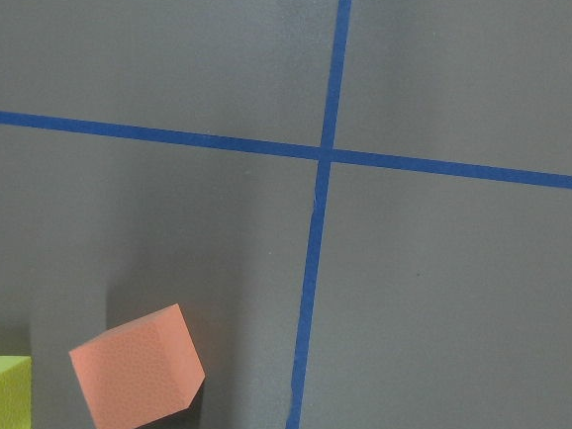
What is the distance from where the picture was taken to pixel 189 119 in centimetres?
35.5

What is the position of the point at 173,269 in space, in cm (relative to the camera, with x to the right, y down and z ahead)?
(-8.7, 4.3, 35.4)

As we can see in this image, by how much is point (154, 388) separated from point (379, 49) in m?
0.292

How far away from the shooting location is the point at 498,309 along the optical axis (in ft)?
1.164

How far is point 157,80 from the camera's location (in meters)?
0.355

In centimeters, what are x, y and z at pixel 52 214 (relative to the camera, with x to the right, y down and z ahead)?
(-18.3, 0.0, 35.4)

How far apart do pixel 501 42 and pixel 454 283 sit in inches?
7.51

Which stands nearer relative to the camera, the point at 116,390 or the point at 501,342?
the point at 116,390

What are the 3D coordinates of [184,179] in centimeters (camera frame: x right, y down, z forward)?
(-7.9, -2.8, 35.5)

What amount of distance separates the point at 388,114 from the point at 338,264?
0.123m

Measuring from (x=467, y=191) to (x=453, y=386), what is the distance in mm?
150

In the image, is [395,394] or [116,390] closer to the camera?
[116,390]

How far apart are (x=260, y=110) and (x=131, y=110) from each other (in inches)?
4.02

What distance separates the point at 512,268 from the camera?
0.355 meters

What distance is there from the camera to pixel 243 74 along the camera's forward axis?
0.355 metres

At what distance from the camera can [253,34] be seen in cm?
35.5

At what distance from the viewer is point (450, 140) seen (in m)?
0.355

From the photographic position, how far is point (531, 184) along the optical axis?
1.163 ft

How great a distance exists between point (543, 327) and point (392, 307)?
11.6 centimetres

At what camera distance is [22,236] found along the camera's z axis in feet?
1.162
